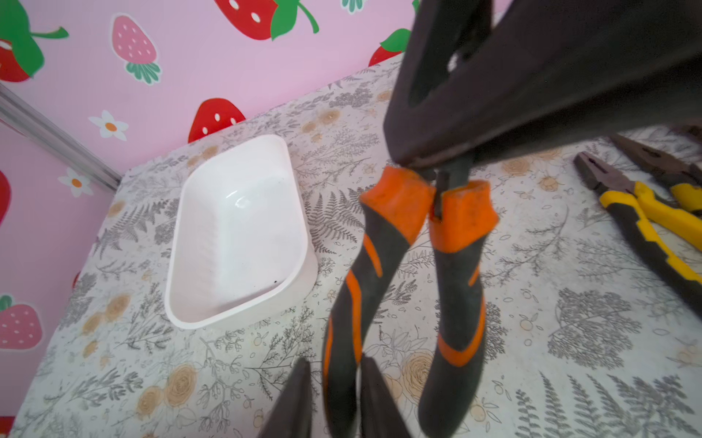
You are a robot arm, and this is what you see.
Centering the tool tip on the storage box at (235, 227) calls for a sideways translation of 15.5 centimeters to the left.
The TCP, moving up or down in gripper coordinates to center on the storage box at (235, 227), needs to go 7.3 centimeters down.
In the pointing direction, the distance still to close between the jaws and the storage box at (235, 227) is 25.5 centimeters.
